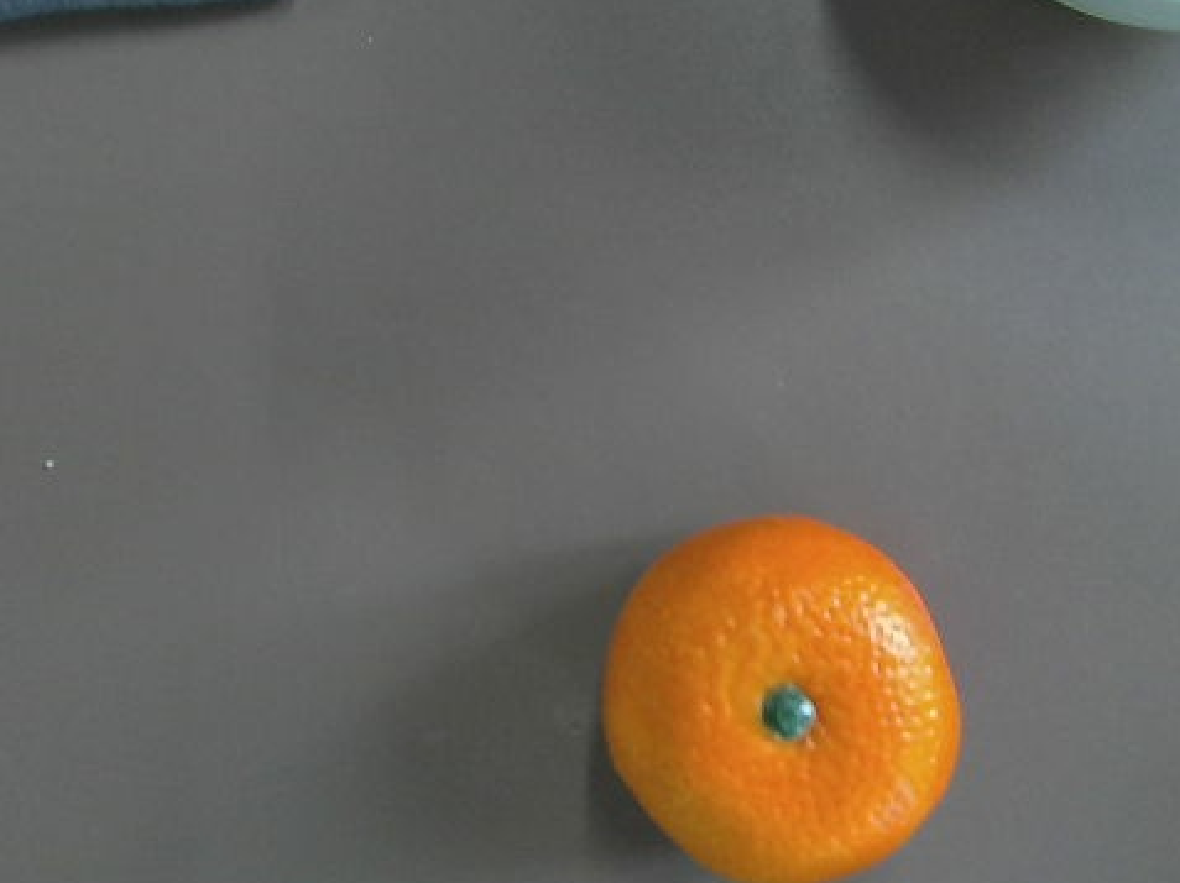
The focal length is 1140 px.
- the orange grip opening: 2.5 inches
